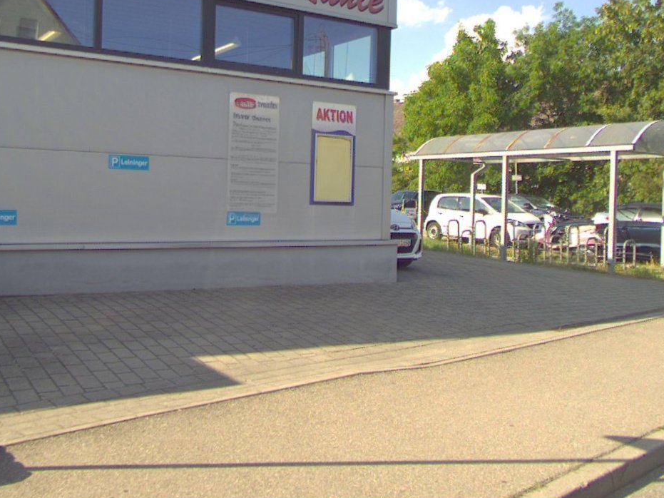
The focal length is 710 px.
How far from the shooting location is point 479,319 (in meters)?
8.59

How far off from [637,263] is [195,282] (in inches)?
427

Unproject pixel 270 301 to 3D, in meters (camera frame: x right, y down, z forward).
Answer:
(-0.71, 0.57, 8.03)

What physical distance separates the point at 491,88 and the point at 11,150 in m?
33.1

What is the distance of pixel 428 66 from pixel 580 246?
97.1 feet

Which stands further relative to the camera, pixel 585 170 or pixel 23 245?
pixel 585 170

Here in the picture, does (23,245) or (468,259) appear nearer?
(23,245)

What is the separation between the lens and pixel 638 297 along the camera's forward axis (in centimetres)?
1121

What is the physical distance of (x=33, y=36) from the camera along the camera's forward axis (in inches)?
284

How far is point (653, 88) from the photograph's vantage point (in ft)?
118

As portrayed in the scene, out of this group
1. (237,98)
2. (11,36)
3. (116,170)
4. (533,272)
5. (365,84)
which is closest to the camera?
(11,36)

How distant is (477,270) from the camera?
12738 mm

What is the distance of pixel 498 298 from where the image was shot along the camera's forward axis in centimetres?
993

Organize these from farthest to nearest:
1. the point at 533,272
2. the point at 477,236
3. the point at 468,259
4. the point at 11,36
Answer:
the point at 477,236
the point at 468,259
the point at 533,272
the point at 11,36

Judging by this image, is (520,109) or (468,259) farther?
(520,109)

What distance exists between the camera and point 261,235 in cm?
913

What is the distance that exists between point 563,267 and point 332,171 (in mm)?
6705

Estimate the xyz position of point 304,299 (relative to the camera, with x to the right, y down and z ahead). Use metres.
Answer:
(-0.34, 0.56, 8.37)

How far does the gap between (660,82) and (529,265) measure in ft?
86.6

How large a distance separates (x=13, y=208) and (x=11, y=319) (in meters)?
1.67

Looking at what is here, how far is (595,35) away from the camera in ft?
122

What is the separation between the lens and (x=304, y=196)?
9489 mm

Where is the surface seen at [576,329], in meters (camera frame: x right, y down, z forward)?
(2.66, 0.84, 8.41)
